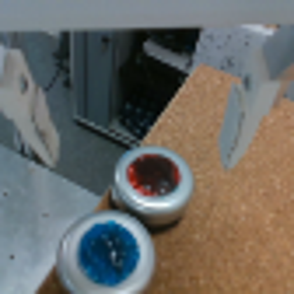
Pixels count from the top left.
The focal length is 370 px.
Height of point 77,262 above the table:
1.6 inches
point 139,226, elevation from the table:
1.5 inches
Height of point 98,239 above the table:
1.7 inches
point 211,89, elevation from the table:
0.0 inches
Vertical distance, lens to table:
11.2 inches
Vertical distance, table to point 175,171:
1.6 inches
